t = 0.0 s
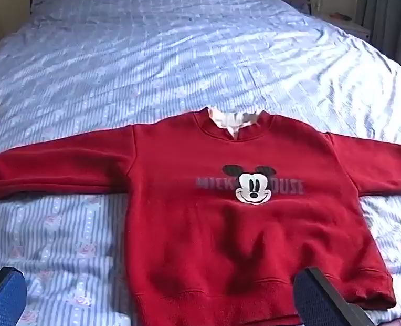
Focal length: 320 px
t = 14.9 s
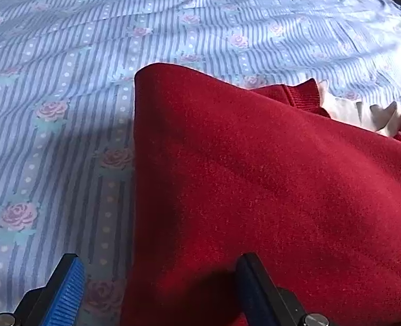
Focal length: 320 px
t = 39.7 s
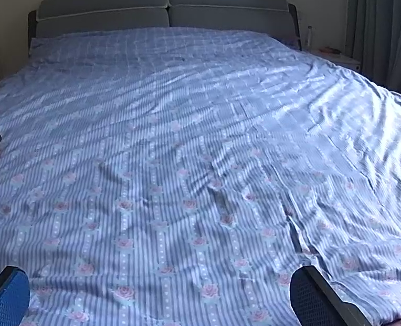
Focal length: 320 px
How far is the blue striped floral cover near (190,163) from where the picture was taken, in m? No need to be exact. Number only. 0.61
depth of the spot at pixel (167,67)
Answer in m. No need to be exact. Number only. 1.23
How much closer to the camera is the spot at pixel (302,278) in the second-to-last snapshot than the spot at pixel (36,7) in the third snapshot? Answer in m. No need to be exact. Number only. 1.87
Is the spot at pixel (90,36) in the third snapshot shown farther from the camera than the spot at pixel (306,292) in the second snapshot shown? yes
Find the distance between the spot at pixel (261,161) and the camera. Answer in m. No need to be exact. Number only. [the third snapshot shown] 0.62
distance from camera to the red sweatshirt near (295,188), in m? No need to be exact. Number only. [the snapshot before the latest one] 0.14
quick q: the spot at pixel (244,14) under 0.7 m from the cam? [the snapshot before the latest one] yes
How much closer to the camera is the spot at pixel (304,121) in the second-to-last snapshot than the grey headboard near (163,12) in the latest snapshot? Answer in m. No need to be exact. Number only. 1.80
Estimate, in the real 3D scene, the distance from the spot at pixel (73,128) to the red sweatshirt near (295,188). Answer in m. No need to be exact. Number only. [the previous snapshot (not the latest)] 0.14
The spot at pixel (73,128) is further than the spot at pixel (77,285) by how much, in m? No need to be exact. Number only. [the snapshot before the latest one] 0.09
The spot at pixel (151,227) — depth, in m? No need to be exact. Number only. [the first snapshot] 0.41
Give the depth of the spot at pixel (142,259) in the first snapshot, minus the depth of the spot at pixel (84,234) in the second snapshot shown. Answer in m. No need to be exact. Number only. 0.21
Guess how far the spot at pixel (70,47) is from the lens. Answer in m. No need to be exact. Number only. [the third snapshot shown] 1.56
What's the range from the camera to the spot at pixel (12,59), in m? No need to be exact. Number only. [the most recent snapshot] 2.12
